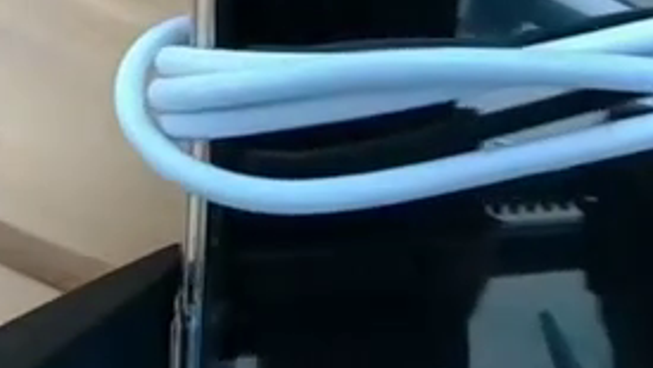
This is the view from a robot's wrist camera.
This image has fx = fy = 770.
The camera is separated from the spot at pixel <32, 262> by 9.7 cm.
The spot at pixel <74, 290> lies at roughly 9.0 cm from the camera.
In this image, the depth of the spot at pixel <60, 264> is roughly 9.7 cm.
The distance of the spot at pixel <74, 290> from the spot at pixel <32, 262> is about 1.0 cm.
